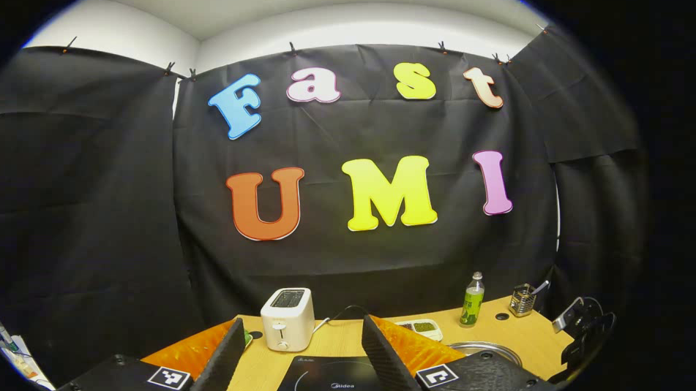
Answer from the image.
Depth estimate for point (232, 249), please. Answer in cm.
It's roughly 79.2 centimeters from the lens.
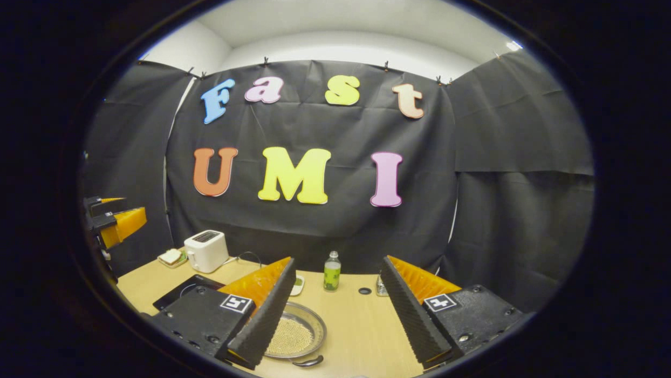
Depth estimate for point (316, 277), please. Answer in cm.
It's roughly 67.8 centimeters from the lens.
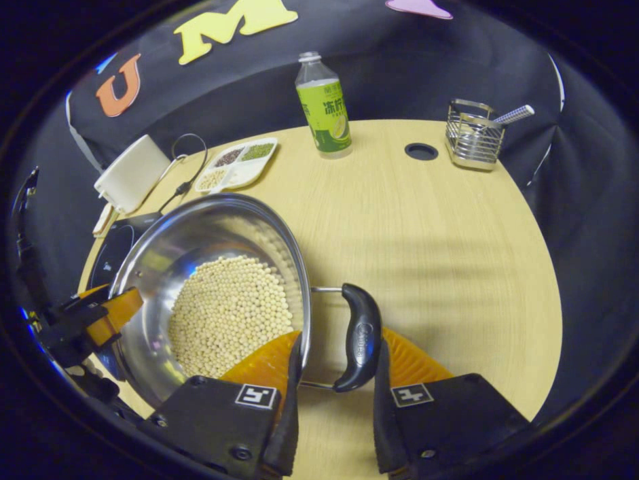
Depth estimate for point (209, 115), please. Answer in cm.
It's roughly 48.2 centimeters from the lens.
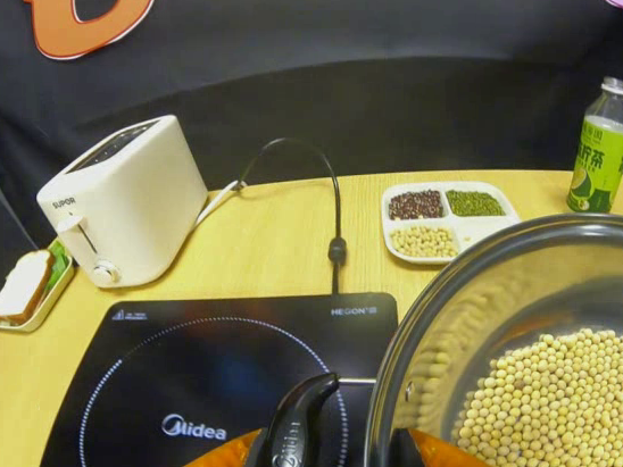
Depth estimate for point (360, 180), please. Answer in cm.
It's roughly 52.0 centimeters from the lens.
